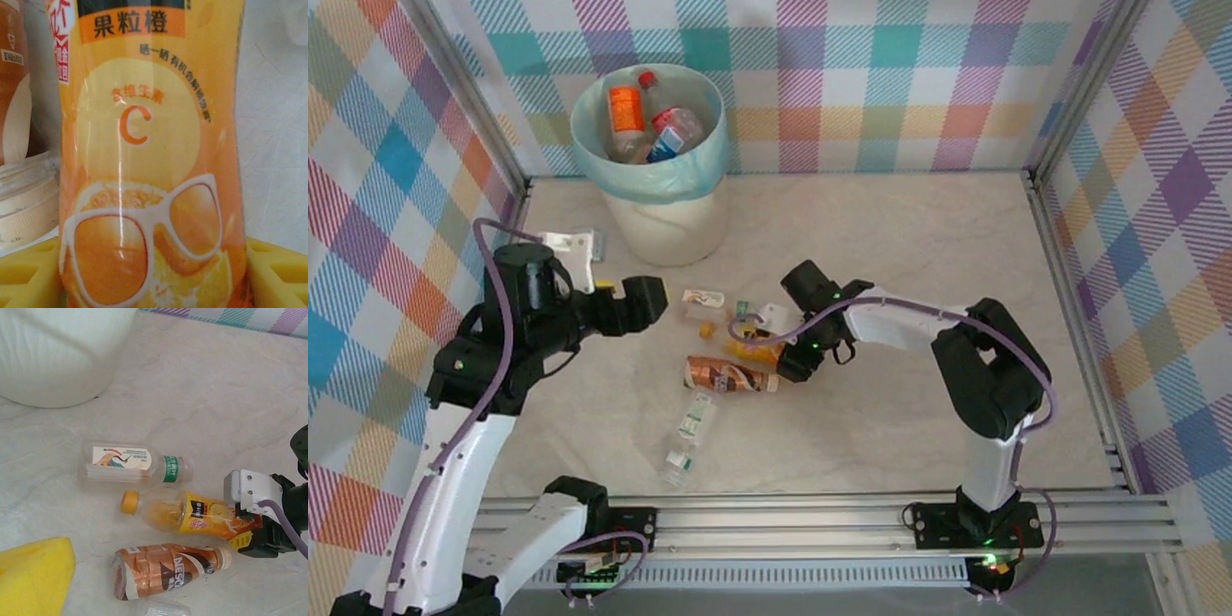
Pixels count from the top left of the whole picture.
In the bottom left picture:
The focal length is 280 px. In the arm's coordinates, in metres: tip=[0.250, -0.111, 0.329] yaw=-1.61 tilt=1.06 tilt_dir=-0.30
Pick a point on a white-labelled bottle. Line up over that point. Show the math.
White-labelled bottle: at (126, 461)
Going straight down, the gripper lands at: (91, 598)
Gap right in the image ~ 0.010 m
Gap up in the image ~ 0.157 m
Image right, in the arm's axes = (cos(yaw), sin(yaw)) = (cos(-1.61), sin(-1.61)) = (-0.039, -0.999)
Image up, in the arm's axes = (-sin(yaw), cos(yaw)) = (0.999, -0.039)
Move = gap right * image right + gap up * image up = 0.010 * (-0.039, -0.999) + 0.157 * (0.999, -0.039) = (0.156, -0.016) m
Target = tip + move = (0.250, -0.111) + (0.156, -0.016) = (0.406, -0.127) m
Length of the move = sqrt(0.156**2 + (-0.016)**2) = 0.157 m
Lined up to begin with (within 0.02 m)? 0.157 >= 0.02, so no
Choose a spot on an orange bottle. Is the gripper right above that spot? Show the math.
Orange bottle: at (190, 516)
Going straight down, the gripper lands at: (91, 598)
Gap right in the image ~ 0.101 m
Gap up in the image ~ 0.093 m
Image right, in the arm's axes = (cos(yaw), sin(yaw)) = (cos(-1.61), sin(-1.61)) = (-0.039, -0.999)
Image up, in the arm's axes = (-sin(yaw), cos(yaw)) = (0.999, -0.039)
Move = gap right * image right + gap up * image up = 0.101 * (-0.039, -0.999) + 0.093 * (0.999, -0.039) = (0.089, -0.105) m
Target = tip + move = (0.250, -0.111) + (0.089, -0.105) = (0.339, -0.216) m
Length of the move = sqrt(0.089**2 + (-0.105)**2) = 0.138 m
Lined up (within 0.02 m)? 0.138 >= 0.02, so no
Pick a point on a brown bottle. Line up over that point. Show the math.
Brown bottle: at (166, 570)
Going straight down, the gripper lands at: (91, 598)
Gap right in the image ~ 0.073 m
Gap up in the image ~ 0.028 m
Image right, in the arm's axes = (cos(yaw), sin(yaw)) = (cos(-1.61), sin(-1.61)) = (-0.039, -0.999)
Image up, in the arm's axes = (-sin(yaw), cos(yaw)) = (0.999, -0.039)
Move = gap right * image right + gap up * image up = 0.073 * (-0.039, -0.999) + 0.028 * (0.999, -0.039) = (0.025, -0.074) m
Target = tip + move = (0.250, -0.111) + (0.025, -0.074) = (0.275, -0.185) m
Length of the move = sqrt(0.025**2 + (-0.074)**2) = 0.078 m
Lined up to begin with (within 0.02 m)? 0.078 >= 0.02, so no
